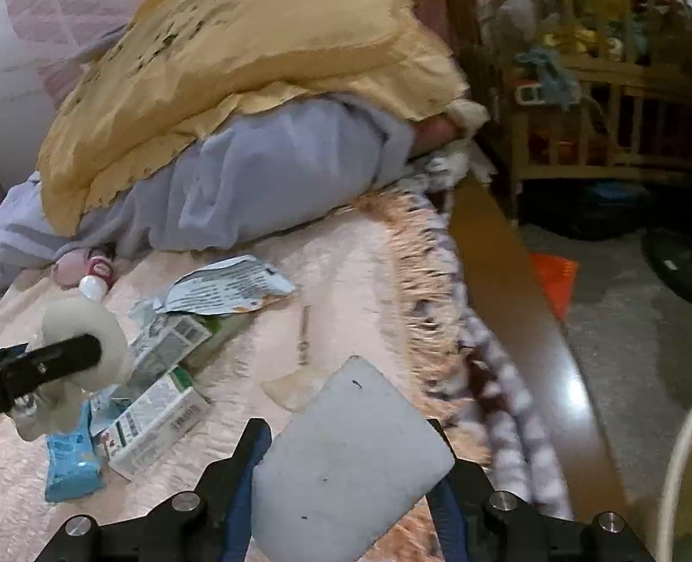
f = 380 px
Prompt: how far the spot at [497, 318] from the spot at [587, 333]
In cm, please. Answer in a sentence.
Response: The distance from the spot at [497, 318] to the spot at [587, 333] is 65.8 cm.

Prompt: I'd like the distance from the camera to the spot at [314, 144]. In cm, please. Answer in a sentence.
Response: Along the camera's viewing axis, the spot at [314, 144] is 35.9 cm out.

Prompt: If you stretched a string from the spot at [453, 53] straight to the spot at [314, 144], how long would it be? In cm, please. Answer in a sentence.
Response: A string stretched from the spot at [453, 53] to the spot at [314, 144] would measure 112.8 cm.

Prompt: What's the range from the camera to the spot at [497, 318]? In cm, please. Answer in a sentence.
Response: The estimated depth of the spot at [497, 318] from the camera is 27.7 cm.

Prompt: What's the camera's distance to the spot at [289, 391]? In cm, please. Answer in a sentence.
Response: Measured from the camera, the spot at [289, 391] is 27.7 cm away.

Prompt: Range to the spot at [525, 132]? In cm, please. Answer in a sentence.
Response: In this image, the depth of the spot at [525, 132] is roughly 81.4 cm.

